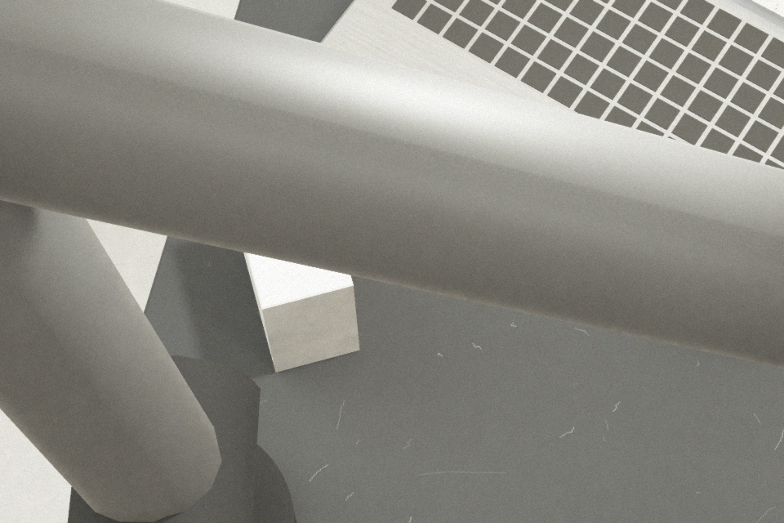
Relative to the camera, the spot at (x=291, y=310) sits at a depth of 95 cm.
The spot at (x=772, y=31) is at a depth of 110 cm.
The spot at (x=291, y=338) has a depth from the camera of 98 cm.
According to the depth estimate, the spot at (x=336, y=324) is 98 cm from the camera.
